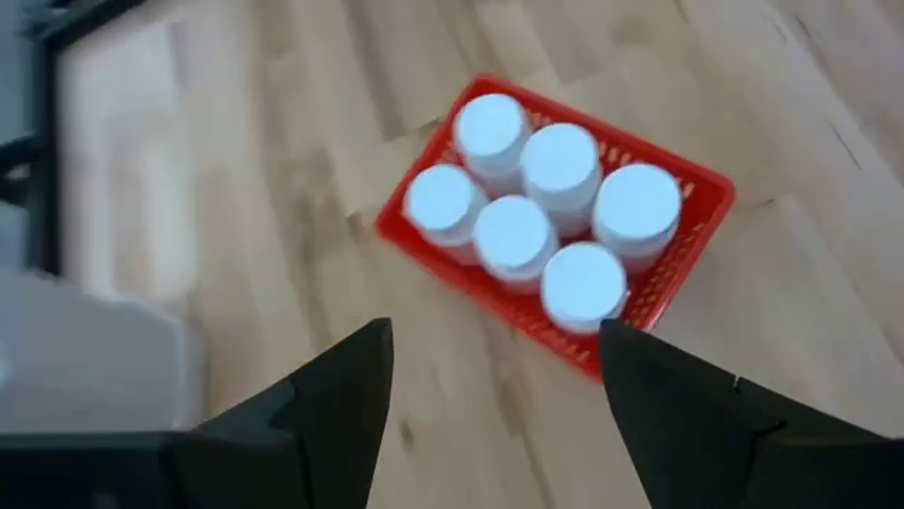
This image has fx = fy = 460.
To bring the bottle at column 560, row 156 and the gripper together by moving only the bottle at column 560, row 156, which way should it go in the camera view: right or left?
Left

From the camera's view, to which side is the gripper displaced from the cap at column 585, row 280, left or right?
Left

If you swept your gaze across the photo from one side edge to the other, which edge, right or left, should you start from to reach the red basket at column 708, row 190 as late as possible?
Left

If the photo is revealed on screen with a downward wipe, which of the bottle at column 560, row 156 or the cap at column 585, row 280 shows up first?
The bottle

